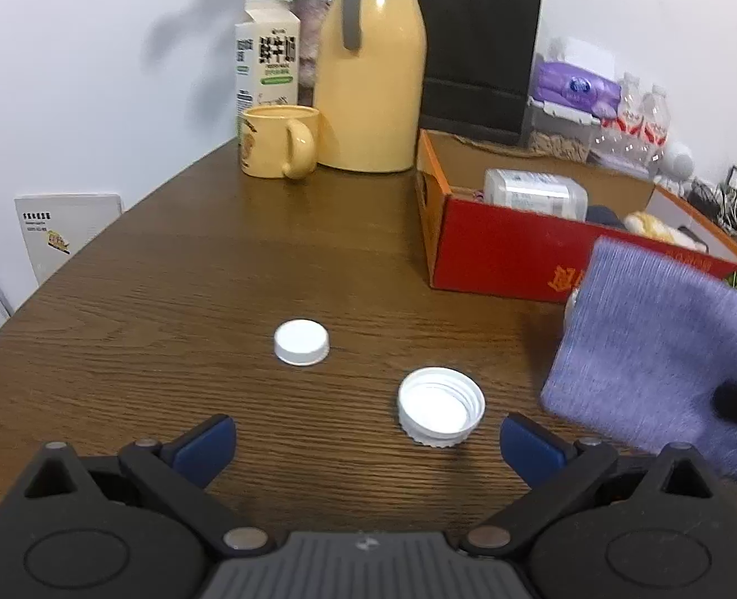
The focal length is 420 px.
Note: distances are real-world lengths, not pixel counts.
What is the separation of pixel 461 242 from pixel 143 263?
0.242 metres

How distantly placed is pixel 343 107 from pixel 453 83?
20.7cm

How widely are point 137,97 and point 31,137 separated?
1.231 ft

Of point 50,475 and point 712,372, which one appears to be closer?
point 50,475

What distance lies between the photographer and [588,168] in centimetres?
44.1

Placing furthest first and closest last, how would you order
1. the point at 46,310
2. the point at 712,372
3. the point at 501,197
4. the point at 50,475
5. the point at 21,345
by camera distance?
the point at 501,197 > the point at 46,310 > the point at 21,345 > the point at 712,372 > the point at 50,475

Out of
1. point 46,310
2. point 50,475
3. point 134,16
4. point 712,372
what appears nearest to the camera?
point 50,475

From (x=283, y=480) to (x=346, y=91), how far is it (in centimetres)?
43.1

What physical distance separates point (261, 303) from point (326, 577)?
0.748ft

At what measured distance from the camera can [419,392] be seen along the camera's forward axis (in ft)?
0.620

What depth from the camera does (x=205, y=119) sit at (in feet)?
2.362

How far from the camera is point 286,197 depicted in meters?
0.423

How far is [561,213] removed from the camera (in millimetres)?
313

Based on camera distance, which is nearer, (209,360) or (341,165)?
(209,360)

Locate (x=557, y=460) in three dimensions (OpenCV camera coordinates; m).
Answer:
(0.050, 0.042, 0.096)

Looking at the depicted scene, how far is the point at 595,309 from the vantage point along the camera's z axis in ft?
0.626

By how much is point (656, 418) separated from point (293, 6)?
649mm

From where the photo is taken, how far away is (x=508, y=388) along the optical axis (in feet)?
0.714

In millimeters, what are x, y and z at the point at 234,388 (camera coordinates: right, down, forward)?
(-69, 45, 203)

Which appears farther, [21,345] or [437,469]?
[21,345]

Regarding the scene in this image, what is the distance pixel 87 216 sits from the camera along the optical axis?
84.2cm

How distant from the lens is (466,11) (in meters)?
0.493

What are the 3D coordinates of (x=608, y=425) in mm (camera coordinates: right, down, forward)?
(128, 66, 188)
